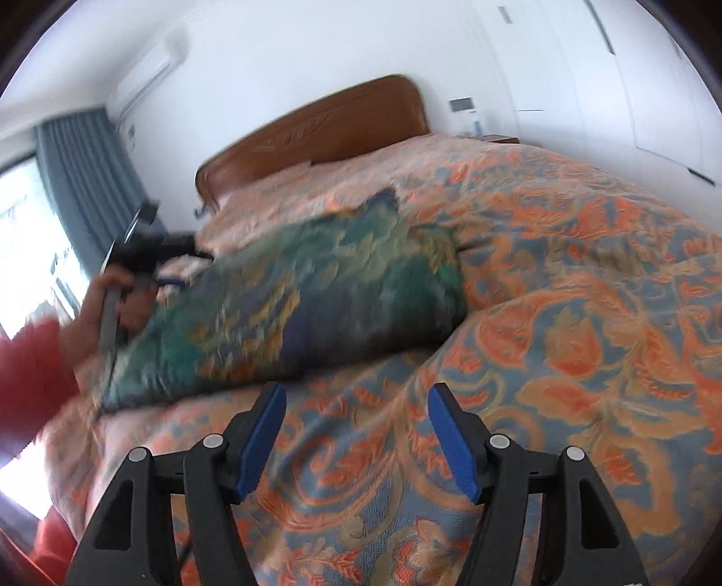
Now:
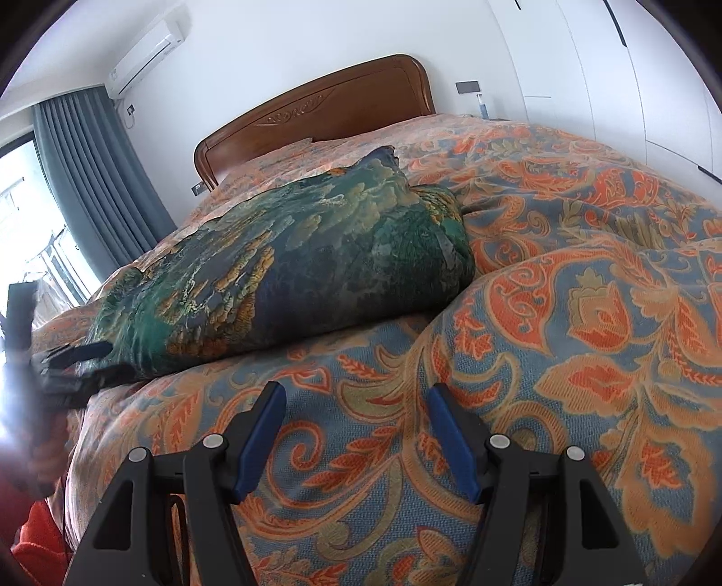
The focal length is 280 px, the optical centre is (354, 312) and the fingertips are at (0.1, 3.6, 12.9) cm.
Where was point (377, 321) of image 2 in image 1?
[383, 355]
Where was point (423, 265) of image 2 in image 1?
[422, 307]
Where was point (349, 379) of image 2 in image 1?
[361, 406]
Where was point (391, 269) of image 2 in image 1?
[395, 311]
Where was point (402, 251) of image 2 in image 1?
[404, 296]
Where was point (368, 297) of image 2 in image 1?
[377, 334]
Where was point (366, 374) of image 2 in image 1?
[375, 401]
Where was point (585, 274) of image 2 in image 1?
[562, 313]
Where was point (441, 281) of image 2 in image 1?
[437, 319]
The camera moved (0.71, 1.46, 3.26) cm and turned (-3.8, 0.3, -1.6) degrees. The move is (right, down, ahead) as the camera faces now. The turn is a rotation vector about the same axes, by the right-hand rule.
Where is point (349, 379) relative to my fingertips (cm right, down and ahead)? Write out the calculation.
Match in image 1: (361, 406)
Lens distortion: small
Corrected for the turn = (361, 406) rotated by (3.8, -0.3, 1.6) degrees = (357, 386)
Parallax in x = 357 - 349 = 8 px, too small to triangulate
Estimated depth: about 13.9 cm
Right of the camera = (x - centre x) * depth / focal length = (349 - 354) * 13.9 / 280 = -0.2 cm
Down from the camera = (y - centre y) * depth / focal length = (379 - 312) * 13.9 / 280 = 3.3 cm
From the fingertips = (right, down, depth) - fingertips = (-0.2, 3.3, 13.9) - (0.1, 3.6, 12.9) = (-0.3, -0.3, 1.0) cm
Would closing now pinch that exact spot? maybe
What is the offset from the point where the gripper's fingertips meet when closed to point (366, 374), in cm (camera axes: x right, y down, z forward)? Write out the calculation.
Match in image 1: (375, 401)
Lens distortion: small
Corrected for the turn = (375, 401) rotated by (3.8, -0.3, 1.6) degrees = (371, 381)
Parallax in y = 381 - 374 = 7 px, too small to triangulate
Estimated depth: about 14.0 cm
Right of the camera = (x - centre x) * depth / focal length = (366 - 354) * 14.0 / 280 = 0.6 cm
Down from the camera = (y - centre y) * depth / focal length = (374 - 312) * 14.0 / 280 = 3.1 cm
From the fingertips = (right, down, depth) - fingertips = (0.6, 3.1, 14.0) - (0.1, 3.6, 12.9) = (0.5, -0.5, 1.1) cm
Would closing now pinch that exact spot? maybe
